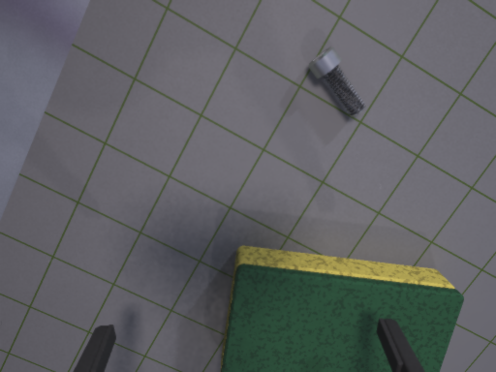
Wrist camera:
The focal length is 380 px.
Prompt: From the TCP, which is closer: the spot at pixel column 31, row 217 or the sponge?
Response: the sponge

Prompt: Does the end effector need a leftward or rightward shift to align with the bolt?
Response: right

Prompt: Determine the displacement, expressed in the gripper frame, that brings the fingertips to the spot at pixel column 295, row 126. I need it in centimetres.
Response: 2.3 centimeters right, 6.4 centimeters up, 5.6 centimeters forward

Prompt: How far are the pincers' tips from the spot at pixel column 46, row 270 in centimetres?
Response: 10.8 centimeters

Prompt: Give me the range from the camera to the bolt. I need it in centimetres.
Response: 15.6 centimeters

